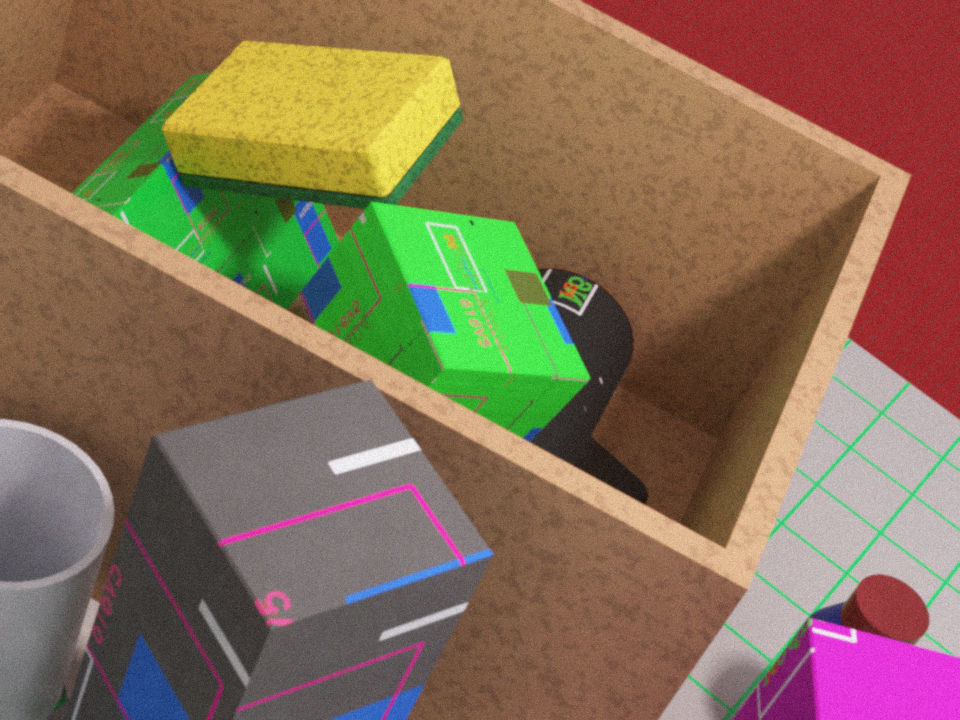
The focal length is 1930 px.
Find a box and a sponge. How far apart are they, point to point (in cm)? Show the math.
Box: pixel (451, 312), depth: about 69.8 cm
Sponge: pixel (315, 124), depth: about 73.0 cm
Offset across the image: about 8.9 cm
Depth offset = 73.0 - 69.8 = 3.2 cm
Straight-line distance = sqrt(offset across the image^2 + depth offset^2) = sqrt(8.9^2 + 3.2^2) = 9.5 cm
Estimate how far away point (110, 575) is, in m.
0.58
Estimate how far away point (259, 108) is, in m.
0.75
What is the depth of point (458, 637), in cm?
66.5
